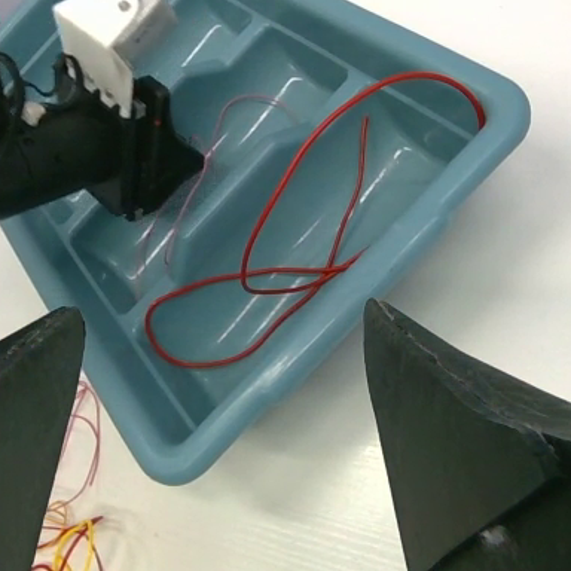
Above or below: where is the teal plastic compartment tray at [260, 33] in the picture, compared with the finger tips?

Above.

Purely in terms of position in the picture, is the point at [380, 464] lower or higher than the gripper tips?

Lower.

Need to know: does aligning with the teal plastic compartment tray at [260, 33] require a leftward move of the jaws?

Nope.

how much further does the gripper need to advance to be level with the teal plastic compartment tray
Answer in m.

Roughly 0.365 m.

